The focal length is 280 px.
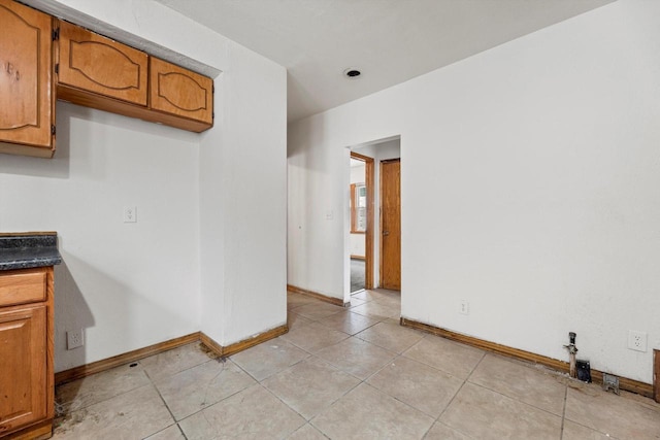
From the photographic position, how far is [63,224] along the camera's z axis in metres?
1.88

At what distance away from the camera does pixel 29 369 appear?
1.37 meters

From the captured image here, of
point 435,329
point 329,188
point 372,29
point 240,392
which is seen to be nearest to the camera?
point 240,392

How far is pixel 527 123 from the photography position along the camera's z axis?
2205 mm

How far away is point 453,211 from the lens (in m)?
2.59

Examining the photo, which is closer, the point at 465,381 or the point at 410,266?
the point at 465,381

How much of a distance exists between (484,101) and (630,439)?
2.38 metres

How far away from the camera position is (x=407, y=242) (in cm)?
289

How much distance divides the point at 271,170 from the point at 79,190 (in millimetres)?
1373

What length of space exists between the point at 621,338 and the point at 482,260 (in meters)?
0.95

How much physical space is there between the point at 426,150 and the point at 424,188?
37 cm

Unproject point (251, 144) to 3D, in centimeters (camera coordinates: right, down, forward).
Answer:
(-67, -64, 239)

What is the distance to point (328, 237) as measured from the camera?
12.3 feet

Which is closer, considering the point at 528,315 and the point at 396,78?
the point at 528,315

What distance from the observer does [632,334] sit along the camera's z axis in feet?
5.97

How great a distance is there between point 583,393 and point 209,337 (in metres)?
2.74

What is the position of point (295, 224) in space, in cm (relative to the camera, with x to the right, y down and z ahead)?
(-52, 6, 421)

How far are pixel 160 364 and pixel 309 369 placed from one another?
1146 mm

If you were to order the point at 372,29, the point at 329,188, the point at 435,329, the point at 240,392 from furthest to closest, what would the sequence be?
the point at 329,188
the point at 435,329
the point at 372,29
the point at 240,392

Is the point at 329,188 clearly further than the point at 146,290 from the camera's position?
Yes

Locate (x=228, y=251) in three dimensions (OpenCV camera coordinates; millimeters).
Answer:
(-823, 259, 2262)

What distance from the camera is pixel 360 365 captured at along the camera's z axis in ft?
6.98

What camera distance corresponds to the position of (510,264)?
7.48 ft
